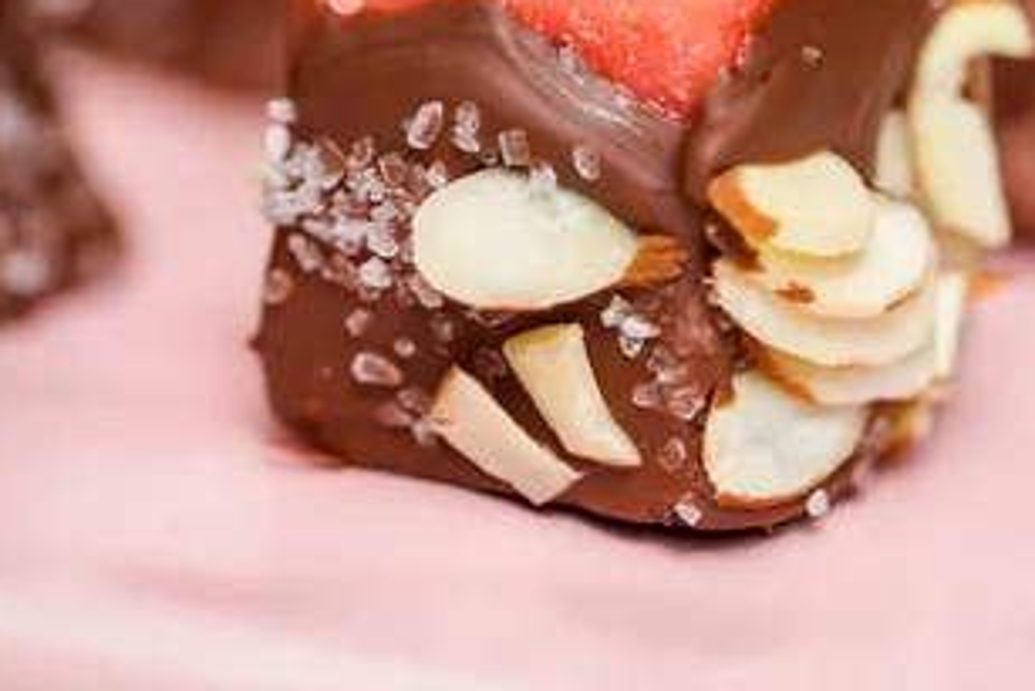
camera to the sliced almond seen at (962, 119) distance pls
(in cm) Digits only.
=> 24.3
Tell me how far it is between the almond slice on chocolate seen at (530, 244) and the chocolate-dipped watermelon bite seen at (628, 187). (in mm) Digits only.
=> 6
